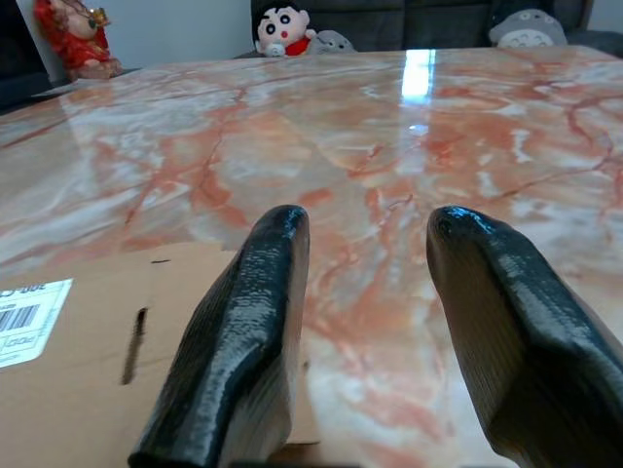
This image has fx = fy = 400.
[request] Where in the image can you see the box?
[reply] column 87, row 322
